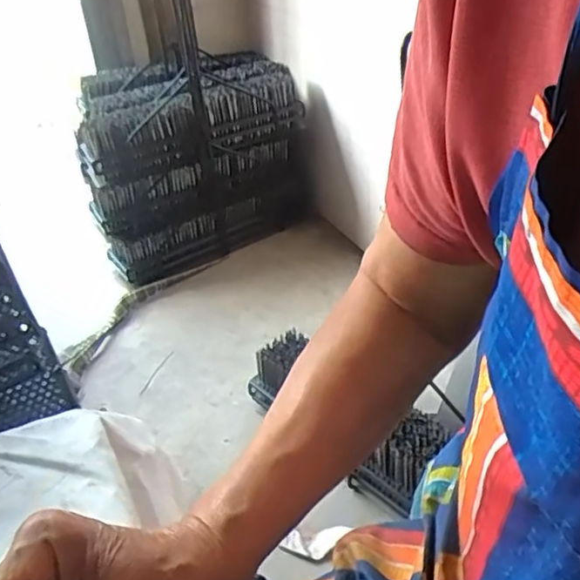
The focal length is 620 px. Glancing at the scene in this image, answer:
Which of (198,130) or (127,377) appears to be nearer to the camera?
(127,377)

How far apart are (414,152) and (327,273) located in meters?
1.463

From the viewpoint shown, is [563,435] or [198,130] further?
[198,130]

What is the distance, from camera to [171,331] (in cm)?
161.7

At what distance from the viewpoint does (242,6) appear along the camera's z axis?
2.155 m

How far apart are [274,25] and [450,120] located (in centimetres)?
180.6

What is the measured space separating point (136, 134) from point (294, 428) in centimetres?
144.2

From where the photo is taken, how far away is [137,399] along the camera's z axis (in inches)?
56.09

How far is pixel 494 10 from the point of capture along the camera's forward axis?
22.6cm

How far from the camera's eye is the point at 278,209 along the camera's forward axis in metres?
1.943

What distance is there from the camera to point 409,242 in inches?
13.14

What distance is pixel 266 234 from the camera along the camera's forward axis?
194.4 cm

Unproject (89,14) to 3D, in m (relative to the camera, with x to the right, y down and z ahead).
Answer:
(-0.585, -0.804, 1.820)

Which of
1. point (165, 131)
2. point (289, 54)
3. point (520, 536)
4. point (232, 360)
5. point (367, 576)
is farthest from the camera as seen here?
point (289, 54)

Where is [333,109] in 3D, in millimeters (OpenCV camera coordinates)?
(126, -515, 1759)

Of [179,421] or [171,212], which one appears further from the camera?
[171,212]

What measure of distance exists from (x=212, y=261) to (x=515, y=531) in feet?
5.484

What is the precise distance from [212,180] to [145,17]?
0.626 meters

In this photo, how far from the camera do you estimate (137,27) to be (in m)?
1.971

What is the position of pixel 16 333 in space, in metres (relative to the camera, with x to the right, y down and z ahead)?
(-0.306, 0.048, 0.703)

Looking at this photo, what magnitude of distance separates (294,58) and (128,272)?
0.794m

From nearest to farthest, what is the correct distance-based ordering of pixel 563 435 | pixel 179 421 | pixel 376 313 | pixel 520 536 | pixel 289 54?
1. pixel 563 435
2. pixel 520 536
3. pixel 376 313
4. pixel 179 421
5. pixel 289 54

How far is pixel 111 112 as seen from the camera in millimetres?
1655
